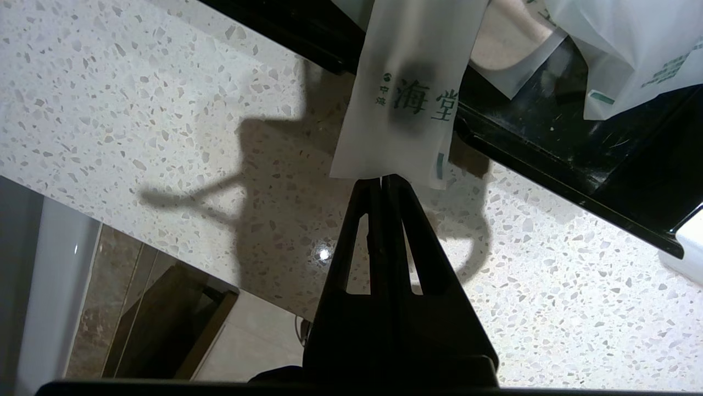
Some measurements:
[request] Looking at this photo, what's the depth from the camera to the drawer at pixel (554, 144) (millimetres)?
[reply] 147
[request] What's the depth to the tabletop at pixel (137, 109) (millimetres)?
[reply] 168
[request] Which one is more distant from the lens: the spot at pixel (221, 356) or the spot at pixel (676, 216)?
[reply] spot at pixel (221, 356)
